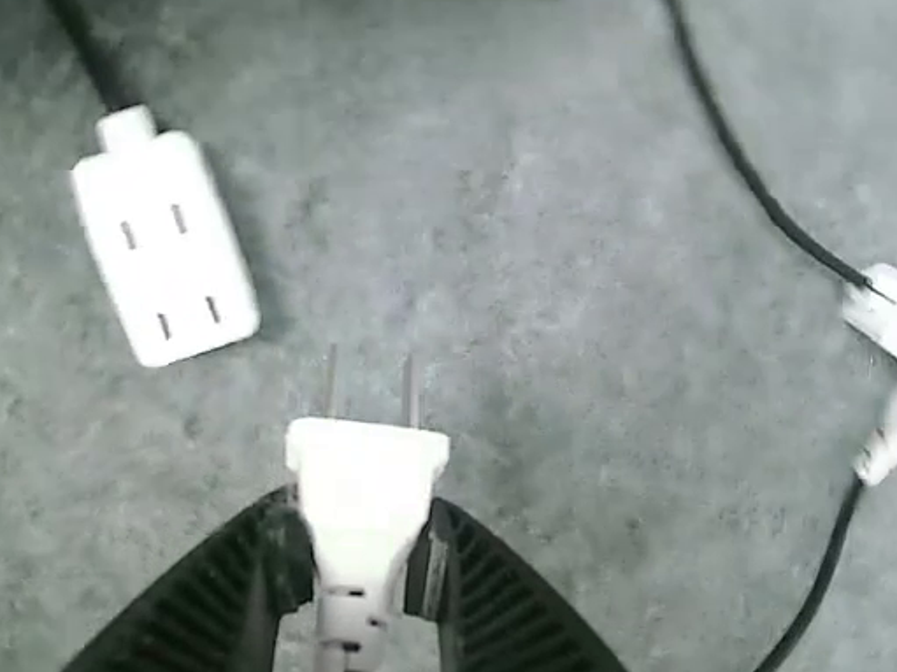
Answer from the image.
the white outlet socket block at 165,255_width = 3.2 centimetres.
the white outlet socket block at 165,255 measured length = 5.8 centimetres.
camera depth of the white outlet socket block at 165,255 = 18.3 centimetres.
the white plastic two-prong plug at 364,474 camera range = 12.0 centimetres.
